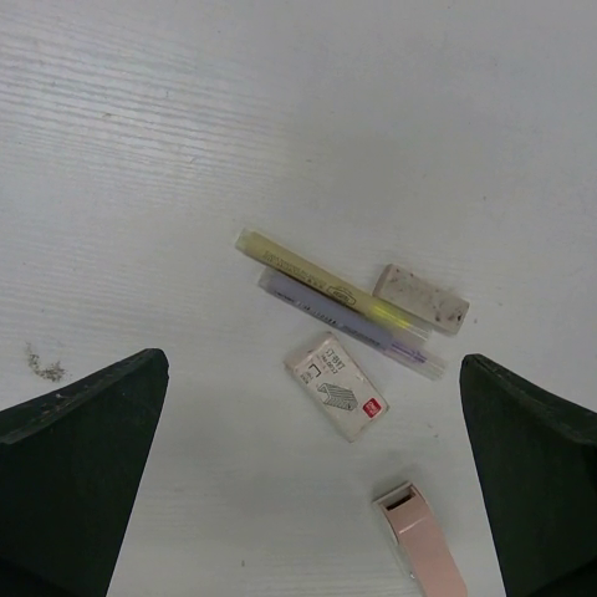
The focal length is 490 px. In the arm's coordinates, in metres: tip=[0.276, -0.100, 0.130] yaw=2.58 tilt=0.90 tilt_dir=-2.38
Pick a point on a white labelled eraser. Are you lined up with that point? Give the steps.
White labelled eraser: at (321, 366)
Spot straight below the gripper: (256, 333)
Error right in the picture ≈ 0.032 m
Error up in the picture ≈ -0.017 m
Picture right, in the arm's axes = (cos(yaw), sin(yaw)) = (cos(2.58), sin(2.58)) = (-0.846, 0.533)
Picture up, in the arm's axes = (-sin(yaw), cos(yaw)) = (-0.533, -0.846)
Move = error right * picture right + error up * picture up = 0.032 * (-0.846, 0.533) + (-0.017) * (-0.533, -0.846) = (-0.018, 0.031) m
New position = tip + move = (0.276, -0.100) + (-0.018, 0.031) = (0.258, -0.069) m
Distance to move = sqrt((-0.018)^2 + 0.031^2) = 0.036 m
Lined up (within 0.02 m)? 0.036 >= 0.02, so no
